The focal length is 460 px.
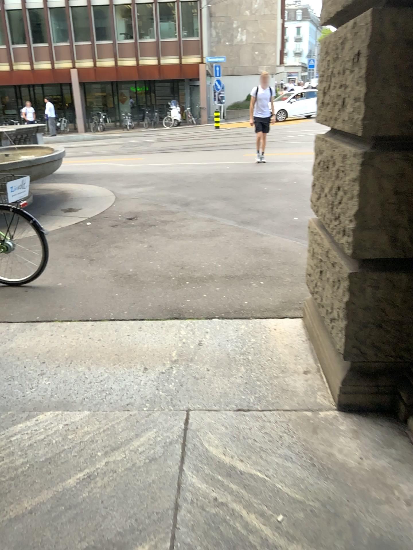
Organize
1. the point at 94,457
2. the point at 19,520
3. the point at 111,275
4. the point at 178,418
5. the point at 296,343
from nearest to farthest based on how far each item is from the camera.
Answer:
the point at 19,520 → the point at 94,457 → the point at 178,418 → the point at 296,343 → the point at 111,275

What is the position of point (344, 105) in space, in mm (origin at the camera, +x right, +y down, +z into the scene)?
(582, -689, 1933)

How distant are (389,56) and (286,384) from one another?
63.6 inches

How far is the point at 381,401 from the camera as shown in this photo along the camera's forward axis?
87.9 inches

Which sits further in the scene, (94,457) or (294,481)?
(94,457)

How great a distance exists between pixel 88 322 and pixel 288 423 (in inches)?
67.9

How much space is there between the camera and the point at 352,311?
6.87 feet

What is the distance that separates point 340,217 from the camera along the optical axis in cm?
202

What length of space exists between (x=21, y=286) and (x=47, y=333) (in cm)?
97

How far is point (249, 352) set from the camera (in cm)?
281

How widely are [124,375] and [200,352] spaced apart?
0.50 m

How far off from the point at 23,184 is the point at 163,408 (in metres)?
2.42

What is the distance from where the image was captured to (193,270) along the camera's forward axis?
4.20 metres

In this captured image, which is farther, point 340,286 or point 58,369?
point 58,369

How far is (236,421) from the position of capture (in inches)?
85.7

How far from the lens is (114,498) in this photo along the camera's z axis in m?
1.77

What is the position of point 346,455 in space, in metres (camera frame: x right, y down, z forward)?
(0.60, 0.79, 1.95)

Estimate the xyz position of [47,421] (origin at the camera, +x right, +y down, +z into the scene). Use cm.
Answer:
(-76, 73, 221)

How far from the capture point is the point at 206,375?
2.57m

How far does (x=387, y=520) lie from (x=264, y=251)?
10.4ft

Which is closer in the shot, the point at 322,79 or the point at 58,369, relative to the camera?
the point at 322,79

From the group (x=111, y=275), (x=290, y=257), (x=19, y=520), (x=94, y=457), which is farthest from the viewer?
(x=290, y=257)

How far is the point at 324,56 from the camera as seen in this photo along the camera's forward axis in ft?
7.65
